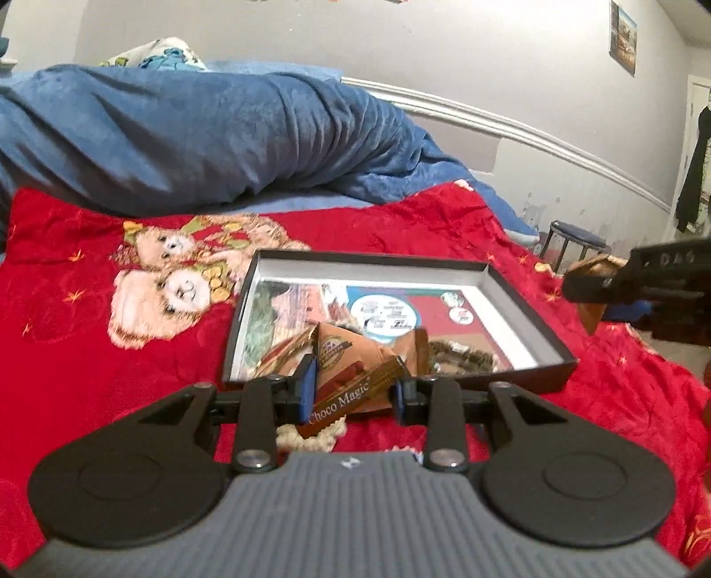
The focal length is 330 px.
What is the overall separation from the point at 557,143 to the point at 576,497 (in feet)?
5.77

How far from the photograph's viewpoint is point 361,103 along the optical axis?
688 mm

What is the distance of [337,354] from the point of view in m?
0.14

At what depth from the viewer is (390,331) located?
342 mm

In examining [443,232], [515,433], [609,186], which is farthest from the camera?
[609,186]

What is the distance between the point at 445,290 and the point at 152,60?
3.059ft

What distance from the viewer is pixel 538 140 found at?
1279mm

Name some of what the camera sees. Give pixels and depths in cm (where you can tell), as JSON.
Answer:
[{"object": "rolled blue blanket", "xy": [200, 134], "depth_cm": 50.1}, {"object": "orange snack pouch", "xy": [351, 351], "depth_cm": 14.4}, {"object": "brown beaded band", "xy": [462, 356]}, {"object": "red bear blanket", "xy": [89, 347], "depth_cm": 23.7}, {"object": "shallow black box", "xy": [509, 311], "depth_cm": 39.0}]

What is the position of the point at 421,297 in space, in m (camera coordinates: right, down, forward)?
(0.086, 0.016, 0.404)

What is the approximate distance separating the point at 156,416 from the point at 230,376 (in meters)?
0.17

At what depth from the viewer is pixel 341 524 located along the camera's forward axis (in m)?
0.04

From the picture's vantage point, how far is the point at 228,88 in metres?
0.51

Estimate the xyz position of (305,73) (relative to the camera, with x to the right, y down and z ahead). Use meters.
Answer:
(-0.164, -0.742, 0.992)

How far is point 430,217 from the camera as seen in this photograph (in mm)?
692

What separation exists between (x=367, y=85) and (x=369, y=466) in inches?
49.79

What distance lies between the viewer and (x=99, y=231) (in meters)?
0.41

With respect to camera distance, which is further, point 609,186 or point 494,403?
point 609,186

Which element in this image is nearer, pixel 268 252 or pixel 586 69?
pixel 268 252
